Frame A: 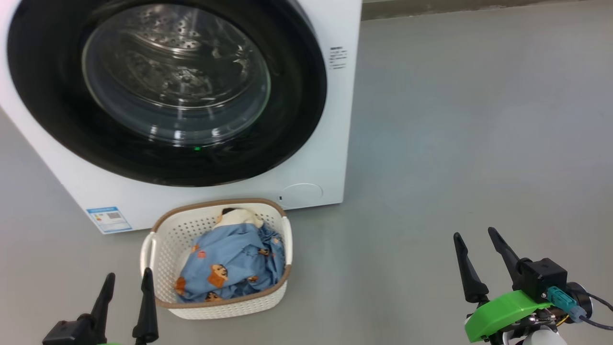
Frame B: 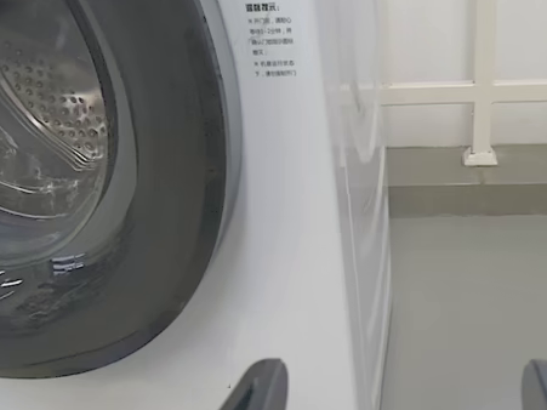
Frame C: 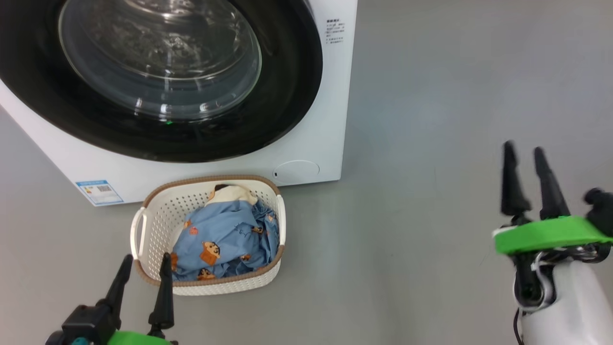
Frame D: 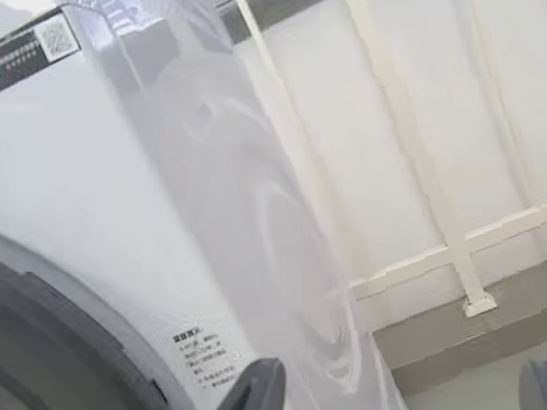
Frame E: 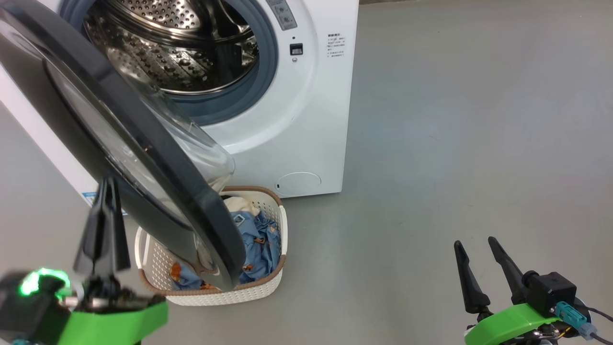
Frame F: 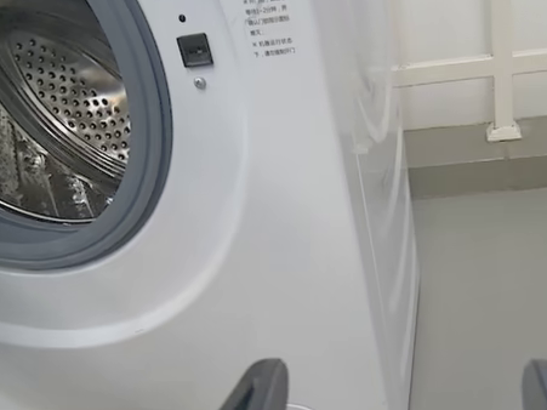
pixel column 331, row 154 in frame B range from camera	43.3 cm.
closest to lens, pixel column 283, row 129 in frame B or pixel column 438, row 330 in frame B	Pixel column 283, row 129 in frame B.
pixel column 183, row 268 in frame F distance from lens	53.2 cm.
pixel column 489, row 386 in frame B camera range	71.0 cm.
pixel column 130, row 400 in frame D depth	36.7 cm.
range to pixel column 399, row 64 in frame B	120.6 cm.
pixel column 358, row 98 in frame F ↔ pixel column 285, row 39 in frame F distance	10.6 cm.
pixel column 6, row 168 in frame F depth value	65.3 cm.
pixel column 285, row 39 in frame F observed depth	40.8 cm.
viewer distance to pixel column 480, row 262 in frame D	122.5 cm.
